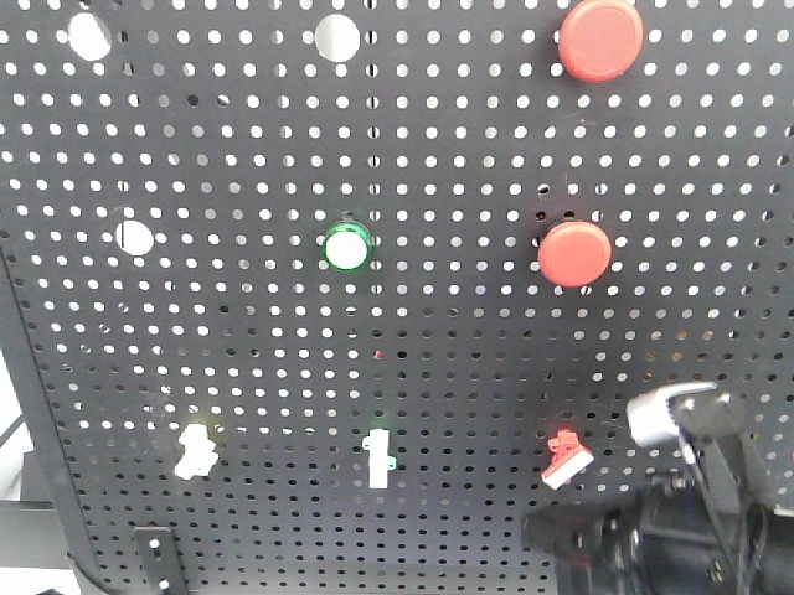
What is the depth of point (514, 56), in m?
0.313
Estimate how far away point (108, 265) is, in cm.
37.4
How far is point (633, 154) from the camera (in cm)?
33.4
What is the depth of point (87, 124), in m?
0.334
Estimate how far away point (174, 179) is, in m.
0.345
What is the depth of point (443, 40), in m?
0.310
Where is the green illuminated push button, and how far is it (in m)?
(347, 246), 0.346 m
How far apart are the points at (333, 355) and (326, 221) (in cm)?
9.1
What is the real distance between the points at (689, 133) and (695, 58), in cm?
3.8
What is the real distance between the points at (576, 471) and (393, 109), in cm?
26.4
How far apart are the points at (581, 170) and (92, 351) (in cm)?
32.9
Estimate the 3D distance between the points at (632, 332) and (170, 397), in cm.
30.8
